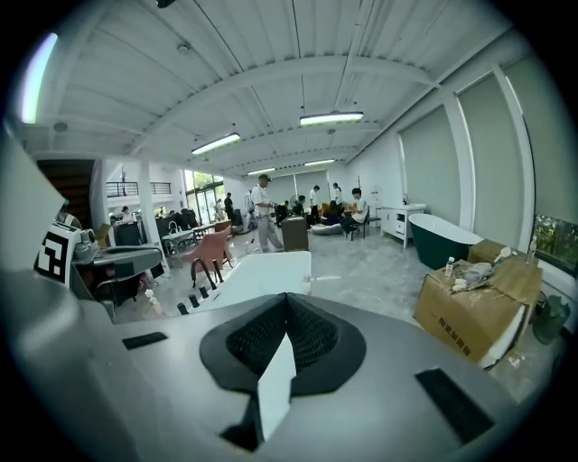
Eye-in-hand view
sensor-to-spot at pixel (292, 180) distance: 5.29 m
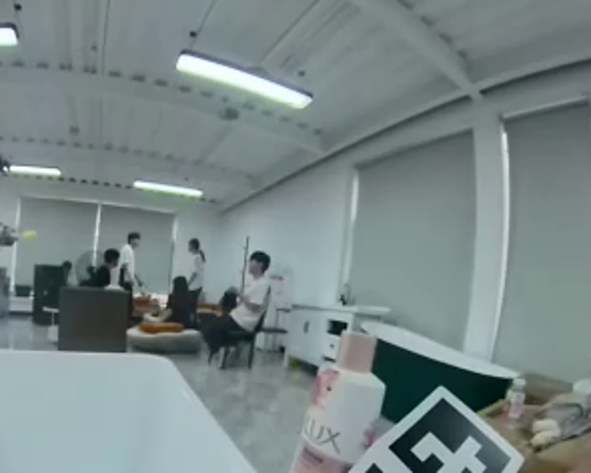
sensor-to-spot at pixel (163, 347) distance: 3.15 m
